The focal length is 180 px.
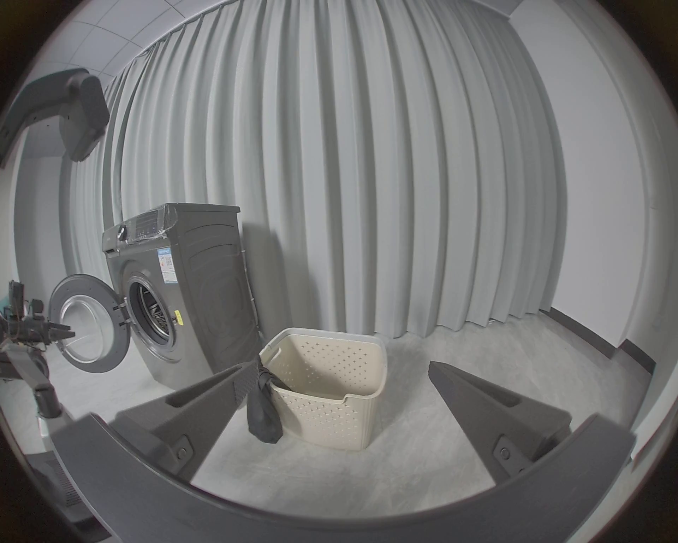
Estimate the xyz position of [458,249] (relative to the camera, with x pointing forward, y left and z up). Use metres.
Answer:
(0.947, -0.683, 0.126)

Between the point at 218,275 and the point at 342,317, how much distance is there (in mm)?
727

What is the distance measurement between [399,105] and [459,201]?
0.610 m

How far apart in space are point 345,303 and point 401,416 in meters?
0.667

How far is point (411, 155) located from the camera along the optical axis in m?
0.843

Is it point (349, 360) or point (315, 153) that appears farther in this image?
point (315, 153)

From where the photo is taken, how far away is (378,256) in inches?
39.35

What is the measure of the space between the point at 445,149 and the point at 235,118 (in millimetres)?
1202

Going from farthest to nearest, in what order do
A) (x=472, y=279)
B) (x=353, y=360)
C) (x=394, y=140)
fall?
(x=472, y=279)
(x=394, y=140)
(x=353, y=360)

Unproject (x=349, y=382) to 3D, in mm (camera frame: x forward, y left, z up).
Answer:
(664, -39, -445)

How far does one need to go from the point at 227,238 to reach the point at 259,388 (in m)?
0.590

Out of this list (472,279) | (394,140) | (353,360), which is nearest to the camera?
(353,360)

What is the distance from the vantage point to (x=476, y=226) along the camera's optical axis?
2.825ft

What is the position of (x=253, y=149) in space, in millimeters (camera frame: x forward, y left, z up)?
(843, 476, 672)

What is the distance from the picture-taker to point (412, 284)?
3.398ft

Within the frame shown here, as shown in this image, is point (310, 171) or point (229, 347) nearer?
point (229, 347)

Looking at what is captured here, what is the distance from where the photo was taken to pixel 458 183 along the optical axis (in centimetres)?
84.5

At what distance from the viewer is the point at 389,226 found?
36.67 inches

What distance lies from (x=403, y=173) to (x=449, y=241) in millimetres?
465

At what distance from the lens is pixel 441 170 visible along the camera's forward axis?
31.85 inches

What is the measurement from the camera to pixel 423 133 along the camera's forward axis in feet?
2.529

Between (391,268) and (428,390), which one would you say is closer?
(428,390)

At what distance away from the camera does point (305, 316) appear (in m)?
1.106
